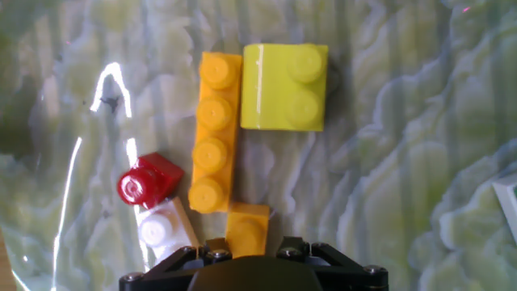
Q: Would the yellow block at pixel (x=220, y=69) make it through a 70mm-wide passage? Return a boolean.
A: true
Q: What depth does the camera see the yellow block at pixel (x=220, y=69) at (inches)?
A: 10.4in
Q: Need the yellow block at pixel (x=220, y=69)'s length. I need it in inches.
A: 4.6in
